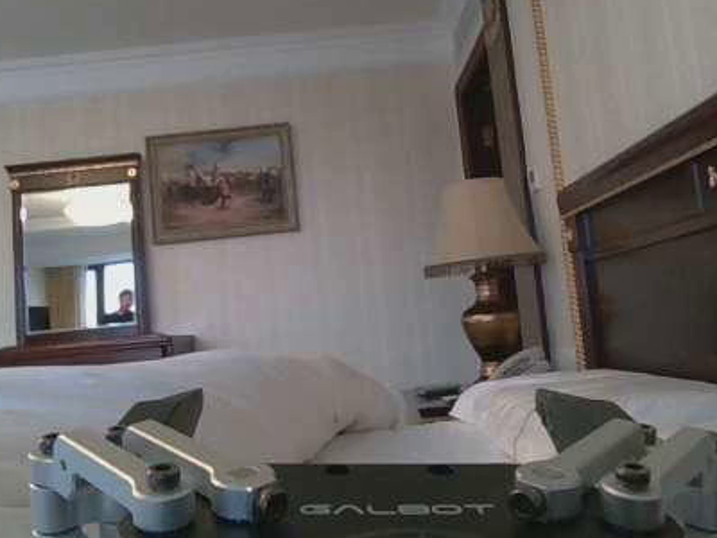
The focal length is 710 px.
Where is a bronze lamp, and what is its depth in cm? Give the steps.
Position in the image: (483, 237)
Opposite edges: (445, 186), (521, 338)
Span in pixels = √((521 − 445)² + (338 − 186)²) = 170 px
Physical span ≈ 60.0 cm
Depth = focal length × physical span / span in pixels = 710 × 60.0 / 170 = 250.6 cm
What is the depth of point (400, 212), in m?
3.790
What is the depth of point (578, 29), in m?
1.974
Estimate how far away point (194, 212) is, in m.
3.797
